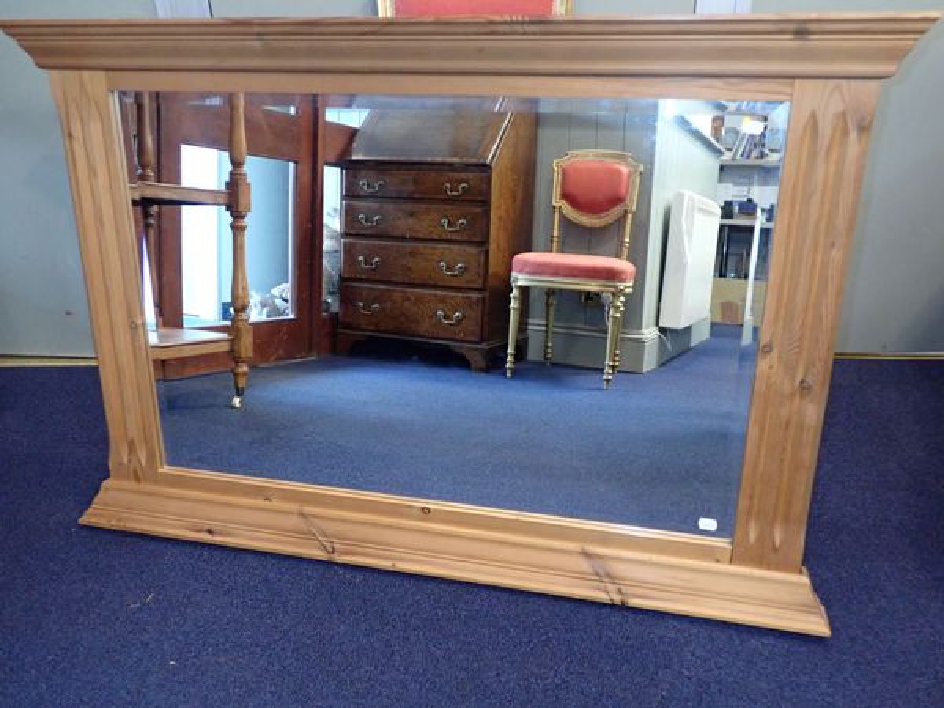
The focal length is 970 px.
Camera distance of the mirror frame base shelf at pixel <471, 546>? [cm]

130.8

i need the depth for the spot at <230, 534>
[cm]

137.1

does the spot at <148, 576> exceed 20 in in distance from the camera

Yes.

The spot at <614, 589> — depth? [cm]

125.9

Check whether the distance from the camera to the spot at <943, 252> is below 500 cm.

Yes.

